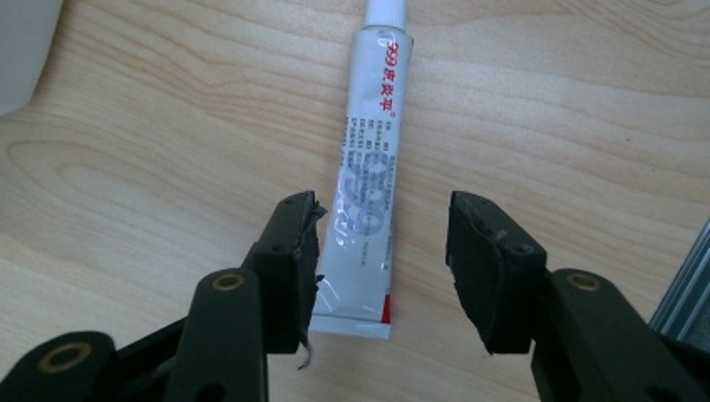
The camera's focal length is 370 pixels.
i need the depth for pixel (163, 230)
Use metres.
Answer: The camera is 0.150 m from pixel (163, 230).
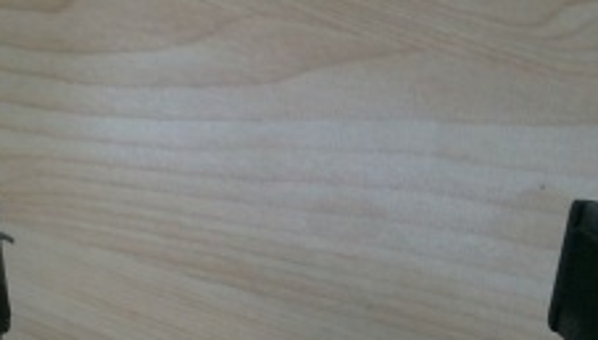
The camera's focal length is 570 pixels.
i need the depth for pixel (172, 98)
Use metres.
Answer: The camera is 0.179 m from pixel (172, 98).
